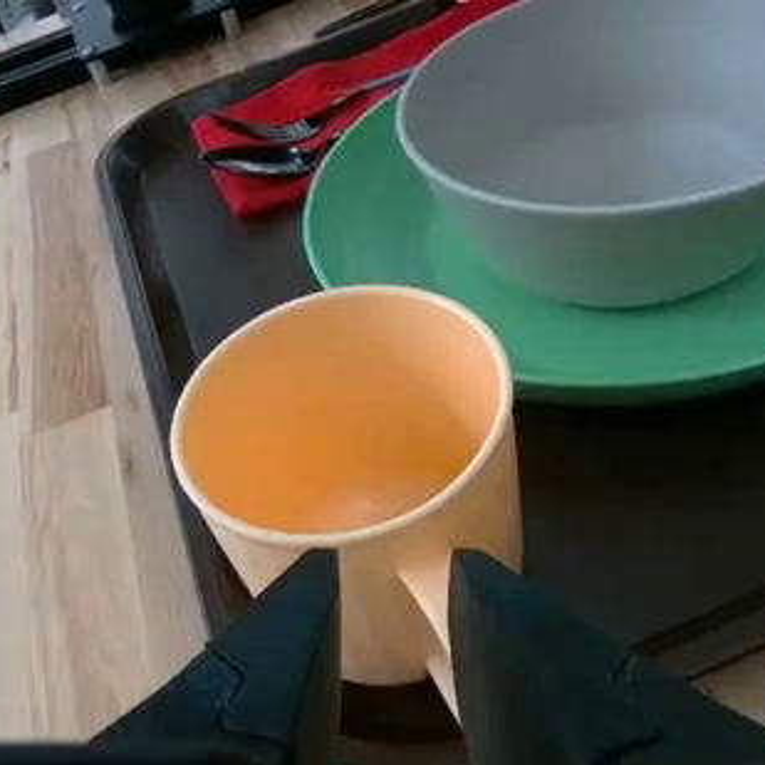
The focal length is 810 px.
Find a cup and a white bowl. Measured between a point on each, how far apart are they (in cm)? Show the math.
Cup: pixel (345, 404), depth: about 24.9 cm
White bowl: pixel (627, 127), depth: about 37.4 cm
Offset across the image: about 19.2 cm
Depth offset = 37.4 - 24.9 = 12.5 cm
Straight-line distance = sqrt(offset across the image^2 + depth offset^2) = sqrt(19.2^2 + 12.5^2) = 22.9 cm
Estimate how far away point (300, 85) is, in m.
0.495
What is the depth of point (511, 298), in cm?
33.9
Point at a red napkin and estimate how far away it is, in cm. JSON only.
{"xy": [303, 95], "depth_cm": 48.9}
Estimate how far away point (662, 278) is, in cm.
29.5
